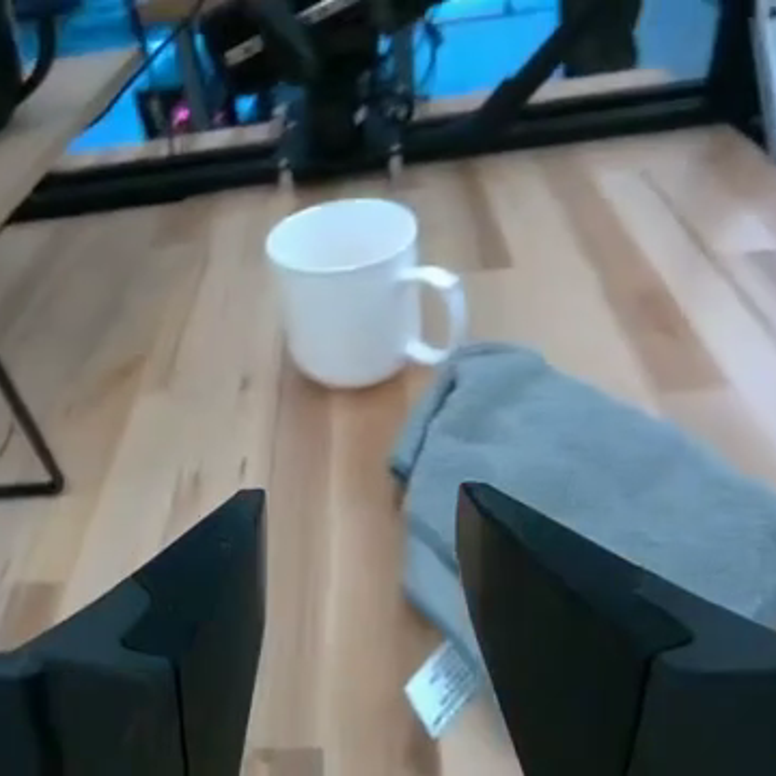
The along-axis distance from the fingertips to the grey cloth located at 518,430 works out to 228 mm.
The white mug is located 339 mm from the end effector's fingertips.
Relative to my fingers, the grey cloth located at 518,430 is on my right.
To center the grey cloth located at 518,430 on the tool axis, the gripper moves 102 mm right and 81 mm down.
